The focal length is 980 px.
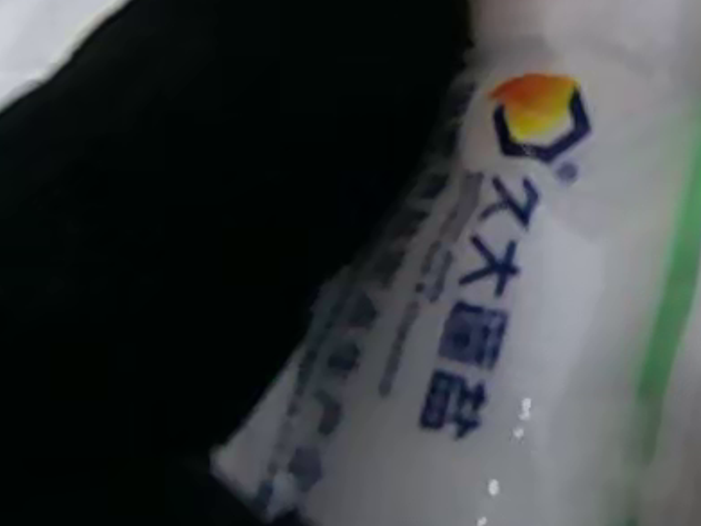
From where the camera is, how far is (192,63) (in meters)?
0.078

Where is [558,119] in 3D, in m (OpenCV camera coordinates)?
(0.019, -0.013, 0.086)

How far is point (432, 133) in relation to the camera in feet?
0.295

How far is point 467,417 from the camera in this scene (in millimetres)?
85

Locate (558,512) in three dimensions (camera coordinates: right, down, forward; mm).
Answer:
(18, 21, 83)

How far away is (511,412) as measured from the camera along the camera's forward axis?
3.29 inches

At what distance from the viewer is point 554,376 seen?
83 millimetres

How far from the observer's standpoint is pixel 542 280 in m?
0.084

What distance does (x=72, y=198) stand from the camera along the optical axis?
0.072 metres

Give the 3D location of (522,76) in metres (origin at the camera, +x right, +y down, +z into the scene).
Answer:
(0.016, -0.017, 0.089)

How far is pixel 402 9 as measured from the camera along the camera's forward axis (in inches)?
3.34

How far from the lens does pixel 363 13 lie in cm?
8.3

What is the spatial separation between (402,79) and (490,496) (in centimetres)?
3.6
